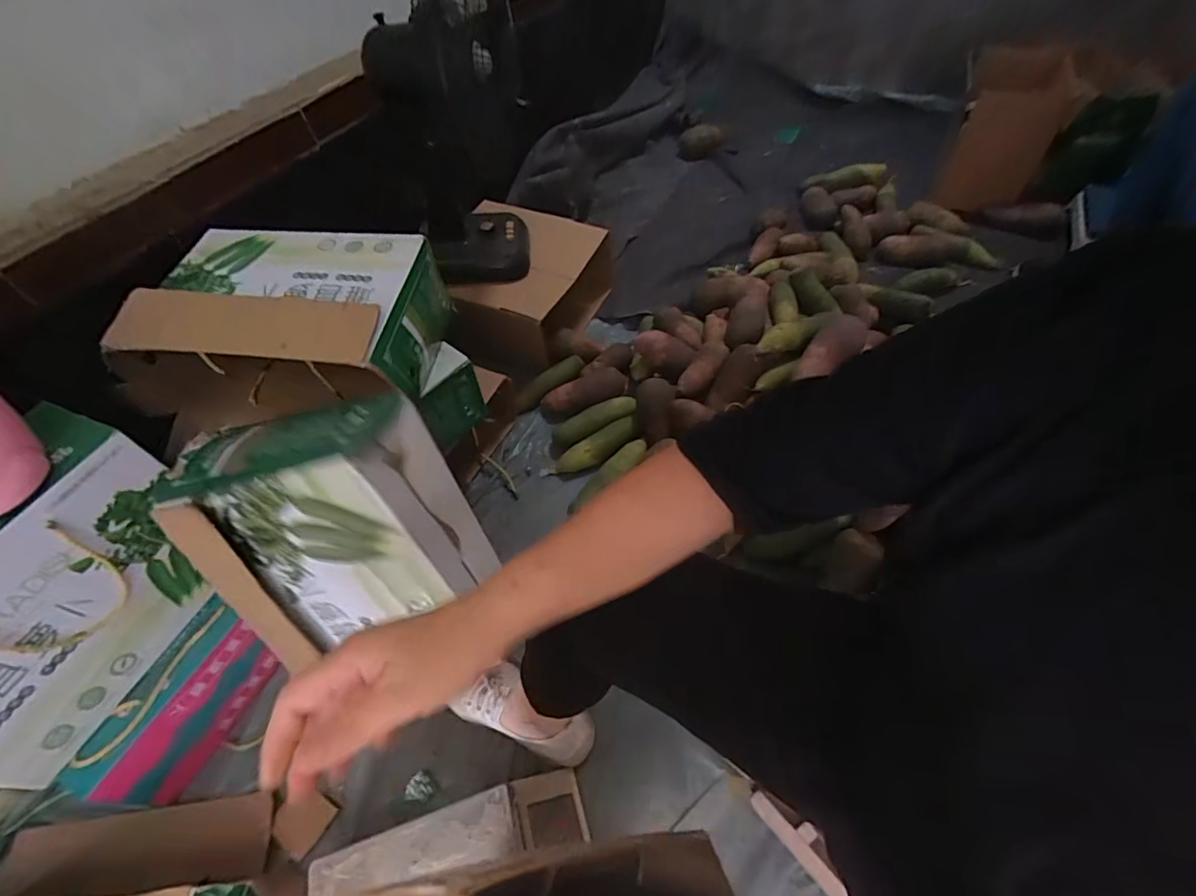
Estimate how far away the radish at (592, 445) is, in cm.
98.3
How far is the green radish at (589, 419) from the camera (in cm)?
103.0
